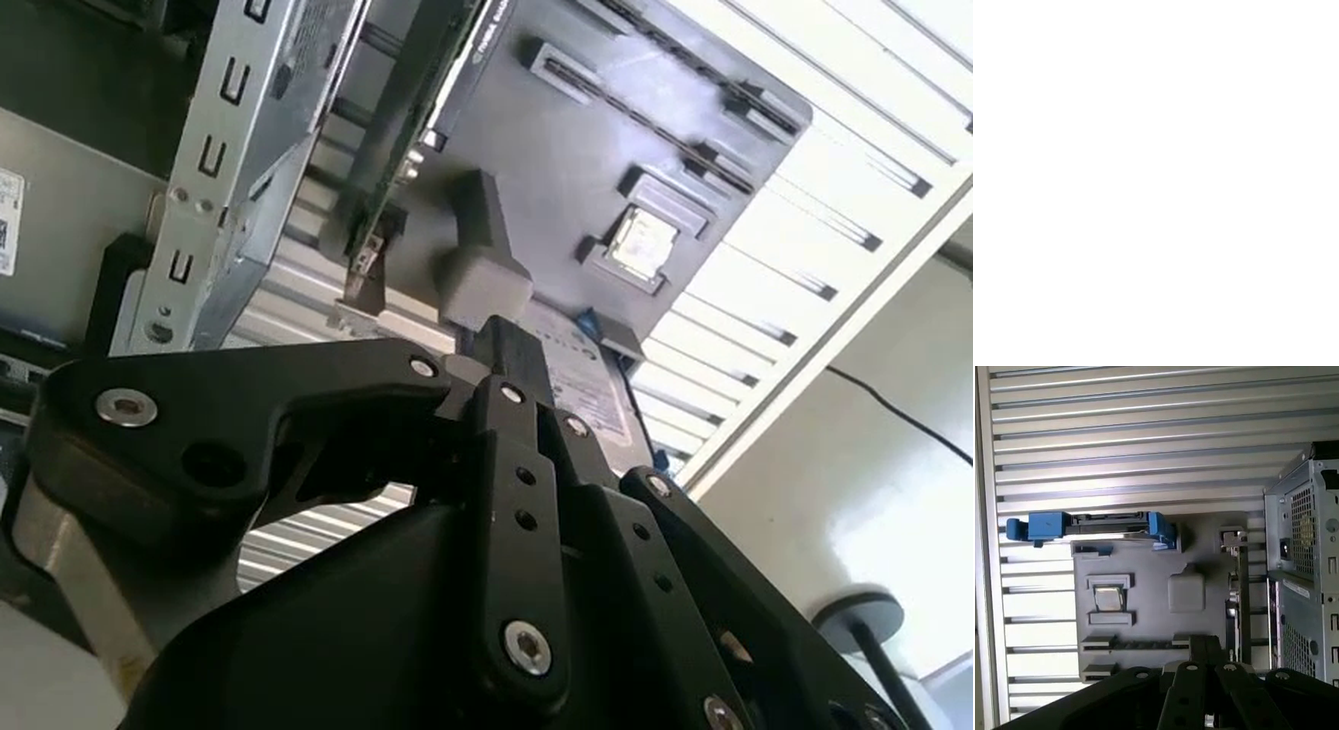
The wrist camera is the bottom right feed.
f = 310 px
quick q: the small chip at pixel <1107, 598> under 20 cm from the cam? No
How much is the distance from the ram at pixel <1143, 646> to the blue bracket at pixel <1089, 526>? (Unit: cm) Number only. 19.2
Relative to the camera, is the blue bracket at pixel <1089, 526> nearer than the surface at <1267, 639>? Yes
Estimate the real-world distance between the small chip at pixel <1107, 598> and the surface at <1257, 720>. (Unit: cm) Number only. 31.6
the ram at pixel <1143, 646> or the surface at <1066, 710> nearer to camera surface at <1066, 710>
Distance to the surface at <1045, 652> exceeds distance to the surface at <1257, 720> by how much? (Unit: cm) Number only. 33.3
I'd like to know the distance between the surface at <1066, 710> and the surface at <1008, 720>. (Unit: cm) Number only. 41.3
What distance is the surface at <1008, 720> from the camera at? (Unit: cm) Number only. 41.6
